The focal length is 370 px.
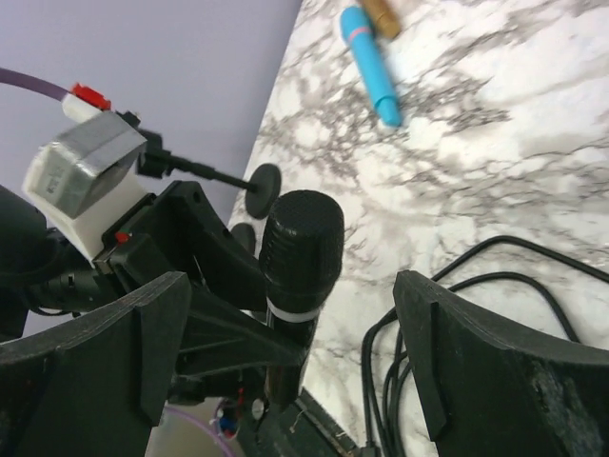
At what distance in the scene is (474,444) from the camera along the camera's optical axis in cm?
8.1

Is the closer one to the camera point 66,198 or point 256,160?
point 66,198

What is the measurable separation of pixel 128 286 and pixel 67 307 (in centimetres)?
7.9

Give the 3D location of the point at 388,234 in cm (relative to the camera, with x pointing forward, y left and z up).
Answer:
(44.7, -9.7, -0.5)

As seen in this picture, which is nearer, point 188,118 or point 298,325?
point 298,325

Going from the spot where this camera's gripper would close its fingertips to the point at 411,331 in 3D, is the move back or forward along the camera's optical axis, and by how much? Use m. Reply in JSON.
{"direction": "back", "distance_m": 0.023}

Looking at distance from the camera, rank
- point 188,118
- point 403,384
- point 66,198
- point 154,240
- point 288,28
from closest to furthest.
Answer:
point 66,198
point 154,240
point 403,384
point 188,118
point 288,28

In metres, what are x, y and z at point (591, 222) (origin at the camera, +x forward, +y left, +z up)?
(0.286, -0.220, 0.006)

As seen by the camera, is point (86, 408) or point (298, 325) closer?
point (86, 408)

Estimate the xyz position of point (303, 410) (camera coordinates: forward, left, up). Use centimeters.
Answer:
(49.3, 0.5, -23.9)

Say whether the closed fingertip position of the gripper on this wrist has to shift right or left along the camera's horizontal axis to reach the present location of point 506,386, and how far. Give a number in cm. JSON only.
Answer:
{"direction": "right", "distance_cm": 4.2}

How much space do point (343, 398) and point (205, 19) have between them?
73.5 centimetres

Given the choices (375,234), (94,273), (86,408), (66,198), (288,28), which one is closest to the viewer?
(86,408)

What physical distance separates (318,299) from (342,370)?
0.961 feet

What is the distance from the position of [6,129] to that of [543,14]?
77.9cm

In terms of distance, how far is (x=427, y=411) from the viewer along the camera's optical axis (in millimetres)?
111

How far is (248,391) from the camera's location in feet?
1.948

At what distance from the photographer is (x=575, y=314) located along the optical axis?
0.918ft

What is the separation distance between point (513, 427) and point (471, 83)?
0.414 m

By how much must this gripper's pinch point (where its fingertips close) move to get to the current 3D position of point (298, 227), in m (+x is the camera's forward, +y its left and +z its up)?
(0.018, -0.002, 0.021)

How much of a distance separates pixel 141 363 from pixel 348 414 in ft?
1.257

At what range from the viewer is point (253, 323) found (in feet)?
0.721

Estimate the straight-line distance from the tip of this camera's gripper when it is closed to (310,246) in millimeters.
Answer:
24

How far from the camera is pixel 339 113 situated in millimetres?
584

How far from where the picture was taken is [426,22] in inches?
18.82

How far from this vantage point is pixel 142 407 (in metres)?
0.104

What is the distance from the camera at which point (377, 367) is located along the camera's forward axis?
0.413 meters
